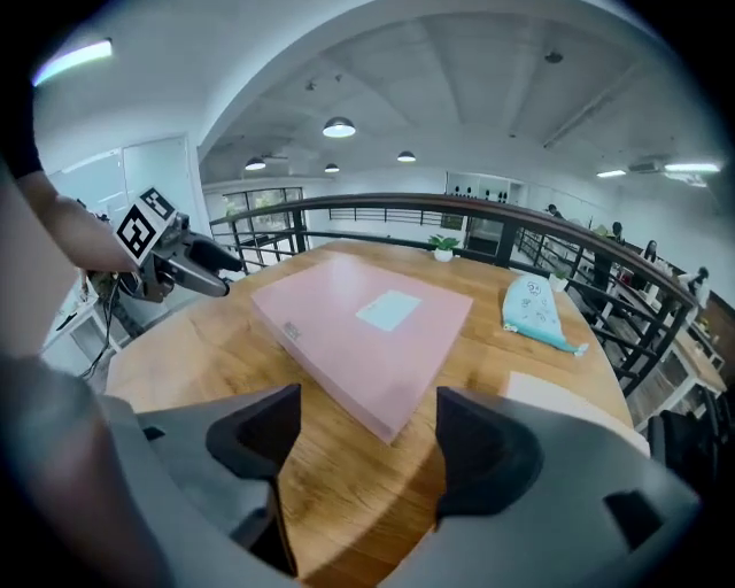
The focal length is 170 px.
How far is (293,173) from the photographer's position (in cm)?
433.2

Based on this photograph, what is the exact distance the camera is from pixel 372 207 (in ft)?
2.702

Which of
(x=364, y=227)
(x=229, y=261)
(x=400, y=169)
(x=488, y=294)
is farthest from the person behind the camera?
(x=364, y=227)

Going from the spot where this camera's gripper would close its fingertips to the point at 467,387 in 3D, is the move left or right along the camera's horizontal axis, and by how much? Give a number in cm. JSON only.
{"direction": "right", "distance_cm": 13.8}

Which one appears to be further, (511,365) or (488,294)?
(488,294)

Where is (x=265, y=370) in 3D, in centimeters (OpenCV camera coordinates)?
(-14.3, 9.9, 21.8)

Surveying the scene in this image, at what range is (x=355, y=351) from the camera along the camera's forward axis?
175mm

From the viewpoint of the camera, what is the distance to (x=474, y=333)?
0.902ft

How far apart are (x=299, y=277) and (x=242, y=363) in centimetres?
18.7

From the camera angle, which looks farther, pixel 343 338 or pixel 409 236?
pixel 409 236

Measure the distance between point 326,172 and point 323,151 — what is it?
1.136 m

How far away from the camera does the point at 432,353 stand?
17.1 centimetres

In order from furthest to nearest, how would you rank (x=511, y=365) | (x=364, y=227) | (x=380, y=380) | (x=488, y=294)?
(x=364, y=227) > (x=488, y=294) > (x=511, y=365) > (x=380, y=380)

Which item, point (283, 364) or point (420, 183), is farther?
point (420, 183)

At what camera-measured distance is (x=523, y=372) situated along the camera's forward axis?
19.8 centimetres

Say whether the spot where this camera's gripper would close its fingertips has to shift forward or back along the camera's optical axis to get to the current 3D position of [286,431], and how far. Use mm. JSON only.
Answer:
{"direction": "back", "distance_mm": 38}

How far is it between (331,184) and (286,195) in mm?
2046

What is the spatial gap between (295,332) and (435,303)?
197mm

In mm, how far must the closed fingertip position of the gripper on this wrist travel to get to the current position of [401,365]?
67

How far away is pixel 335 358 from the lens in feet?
0.551

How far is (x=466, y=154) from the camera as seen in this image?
4033mm

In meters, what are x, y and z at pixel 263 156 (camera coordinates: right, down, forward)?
(-2.751, -3.860, 3.438)

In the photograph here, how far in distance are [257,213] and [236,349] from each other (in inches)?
61.84

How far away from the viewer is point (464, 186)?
5.596 m

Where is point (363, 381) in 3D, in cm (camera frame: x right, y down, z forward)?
(-0.3, 7.2, 14.7)

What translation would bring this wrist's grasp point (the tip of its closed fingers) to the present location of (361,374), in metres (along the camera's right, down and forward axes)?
(0.002, 0.015, 0.046)

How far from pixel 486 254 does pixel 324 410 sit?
81.8 centimetres
